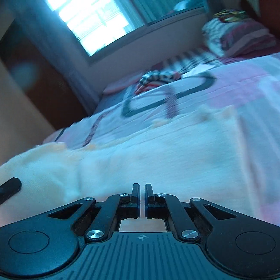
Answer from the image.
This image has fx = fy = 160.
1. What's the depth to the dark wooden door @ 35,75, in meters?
around 1.885 meters
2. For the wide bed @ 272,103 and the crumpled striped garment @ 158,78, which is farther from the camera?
the crumpled striped garment
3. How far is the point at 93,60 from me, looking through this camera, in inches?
around 72.2 inches
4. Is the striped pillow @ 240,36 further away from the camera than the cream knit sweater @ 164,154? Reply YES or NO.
YES
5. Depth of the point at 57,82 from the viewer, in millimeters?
around 1945 millimeters
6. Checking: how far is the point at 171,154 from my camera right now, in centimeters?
around 22.5 centimeters
